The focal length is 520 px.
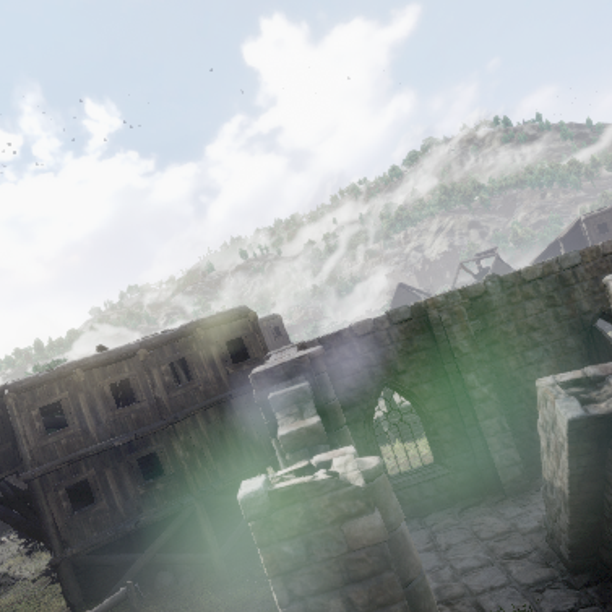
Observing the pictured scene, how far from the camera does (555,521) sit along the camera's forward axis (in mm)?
10664

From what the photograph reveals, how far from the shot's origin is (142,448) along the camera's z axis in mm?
17490

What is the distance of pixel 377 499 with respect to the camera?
18.7 ft

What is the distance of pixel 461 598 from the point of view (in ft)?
35.8

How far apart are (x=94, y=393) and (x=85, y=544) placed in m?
4.90

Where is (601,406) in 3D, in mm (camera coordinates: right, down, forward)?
(4735, 1669, 8591)

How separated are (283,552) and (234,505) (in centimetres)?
1644

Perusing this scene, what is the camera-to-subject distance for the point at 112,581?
18.1m

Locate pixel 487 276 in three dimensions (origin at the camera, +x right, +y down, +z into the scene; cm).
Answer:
(546, -79, 1619)

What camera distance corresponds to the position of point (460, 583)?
11431 millimetres

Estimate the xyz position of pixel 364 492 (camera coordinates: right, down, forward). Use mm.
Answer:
(601, 1974, 5356)

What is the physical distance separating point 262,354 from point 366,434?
19.6 feet

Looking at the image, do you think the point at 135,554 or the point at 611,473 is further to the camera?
the point at 135,554

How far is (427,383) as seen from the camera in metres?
15.7

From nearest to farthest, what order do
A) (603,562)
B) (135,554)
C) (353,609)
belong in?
(353,609)
(603,562)
(135,554)

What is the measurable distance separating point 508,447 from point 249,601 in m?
9.31

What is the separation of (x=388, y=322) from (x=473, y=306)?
99.9 inches

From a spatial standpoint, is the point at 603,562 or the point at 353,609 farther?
the point at 603,562

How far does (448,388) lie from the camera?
1574 cm

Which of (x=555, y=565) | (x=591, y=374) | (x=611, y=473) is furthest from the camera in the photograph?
(x=555, y=565)

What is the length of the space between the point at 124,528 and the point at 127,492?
116 cm

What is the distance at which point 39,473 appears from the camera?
51.3 feet

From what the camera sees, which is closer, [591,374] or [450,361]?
[591,374]
